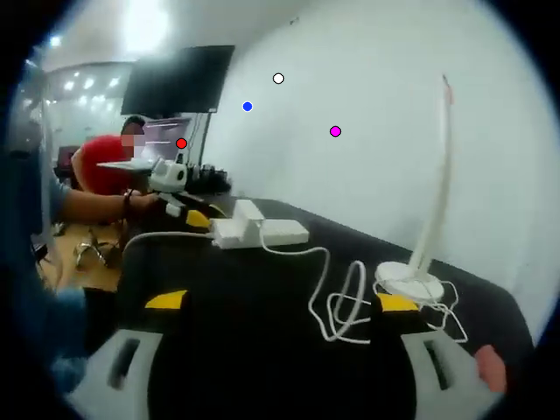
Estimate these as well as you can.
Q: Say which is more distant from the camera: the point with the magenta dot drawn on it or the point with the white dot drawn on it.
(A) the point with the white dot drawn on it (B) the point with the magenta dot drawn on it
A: (A)
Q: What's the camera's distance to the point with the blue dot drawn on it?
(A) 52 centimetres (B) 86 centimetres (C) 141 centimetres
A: (C)
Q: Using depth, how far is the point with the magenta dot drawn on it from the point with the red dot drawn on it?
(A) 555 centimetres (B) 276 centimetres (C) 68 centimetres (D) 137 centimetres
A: (C)
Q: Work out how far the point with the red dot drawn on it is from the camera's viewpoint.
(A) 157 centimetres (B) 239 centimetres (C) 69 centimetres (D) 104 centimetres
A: (C)
